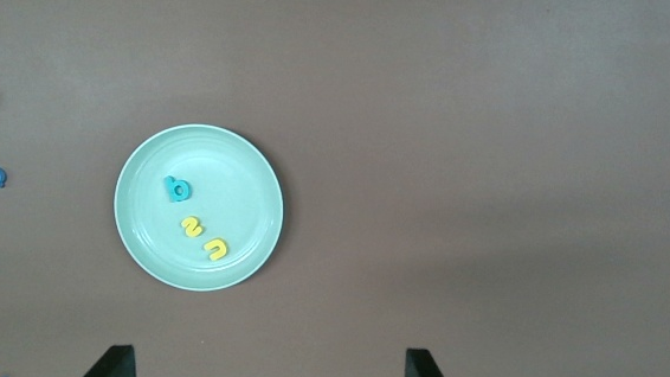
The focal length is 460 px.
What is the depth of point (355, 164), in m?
0.555
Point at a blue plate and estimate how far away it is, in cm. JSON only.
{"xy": [234, 198], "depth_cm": 55.4}
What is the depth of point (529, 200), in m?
0.561
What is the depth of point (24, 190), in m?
0.559
